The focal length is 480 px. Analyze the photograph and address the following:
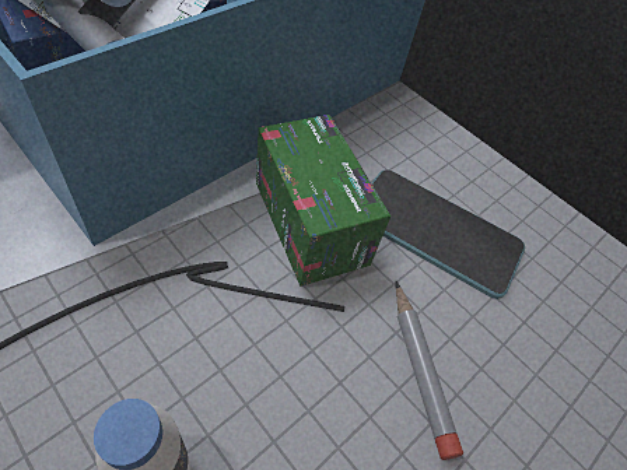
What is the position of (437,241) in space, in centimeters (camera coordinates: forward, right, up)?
(44.2, 11.5, -0.5)

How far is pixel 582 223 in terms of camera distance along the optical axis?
0.49 meters

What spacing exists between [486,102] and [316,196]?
50.0 centimetres

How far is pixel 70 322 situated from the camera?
36.6 centimetres

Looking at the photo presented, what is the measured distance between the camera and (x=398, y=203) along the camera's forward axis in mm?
463

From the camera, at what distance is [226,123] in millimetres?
412

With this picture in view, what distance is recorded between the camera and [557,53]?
626 millimetres

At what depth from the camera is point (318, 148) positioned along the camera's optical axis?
39.5 cm

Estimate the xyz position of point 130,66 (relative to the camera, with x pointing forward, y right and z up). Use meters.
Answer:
(0.306, -0.119, 0.111)

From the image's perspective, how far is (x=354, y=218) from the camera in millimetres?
358

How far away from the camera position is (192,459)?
32.4cm

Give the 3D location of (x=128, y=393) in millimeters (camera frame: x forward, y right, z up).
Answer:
(342, -131, -111)

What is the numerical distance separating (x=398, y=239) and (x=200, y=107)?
0.684 feet

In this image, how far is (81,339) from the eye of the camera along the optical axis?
35.9 cm
